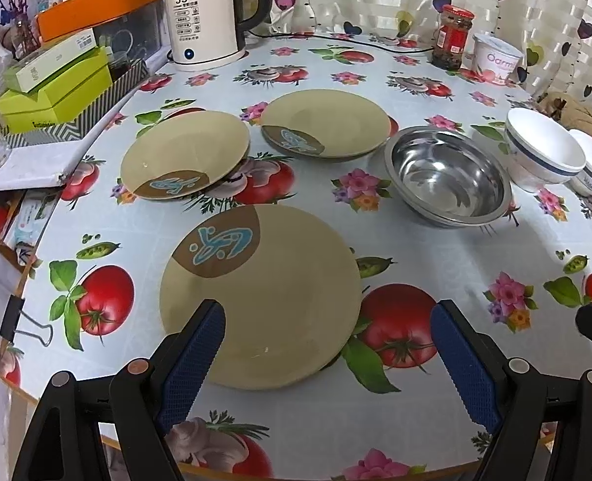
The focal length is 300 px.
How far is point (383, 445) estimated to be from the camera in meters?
0.15

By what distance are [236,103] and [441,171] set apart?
11.07 inches

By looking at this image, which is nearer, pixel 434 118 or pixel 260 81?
pixel 434 118

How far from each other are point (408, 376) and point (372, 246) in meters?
0.11

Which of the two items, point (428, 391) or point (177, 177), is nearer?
point (428, 391)

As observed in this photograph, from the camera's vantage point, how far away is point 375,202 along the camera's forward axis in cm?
27.2

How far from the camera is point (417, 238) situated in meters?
0.25

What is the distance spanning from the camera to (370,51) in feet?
1.69

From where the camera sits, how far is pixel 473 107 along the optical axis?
38.7 cm

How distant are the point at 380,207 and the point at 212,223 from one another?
15.0 centimetres

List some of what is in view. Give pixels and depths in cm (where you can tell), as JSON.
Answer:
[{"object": "large white bowl", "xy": [546, 154]}, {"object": "tabletop", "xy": [450, 257], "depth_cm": 23.4}, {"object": "kettle", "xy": [209, 22], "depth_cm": 39.9}, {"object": "steel bowl", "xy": [447, 176], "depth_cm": 28.6}]

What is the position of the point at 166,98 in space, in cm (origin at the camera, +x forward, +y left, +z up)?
(40.5, 20.9, 21.6)

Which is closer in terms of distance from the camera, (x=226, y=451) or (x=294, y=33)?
(x=226, y=451)

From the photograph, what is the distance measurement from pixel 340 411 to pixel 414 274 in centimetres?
12.0

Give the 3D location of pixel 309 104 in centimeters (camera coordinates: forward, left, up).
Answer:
(35.3, -1.4, 17.1)

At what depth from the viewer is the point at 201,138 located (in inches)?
12.68

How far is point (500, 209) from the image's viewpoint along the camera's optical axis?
0.708ft

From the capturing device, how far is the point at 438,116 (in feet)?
1.20
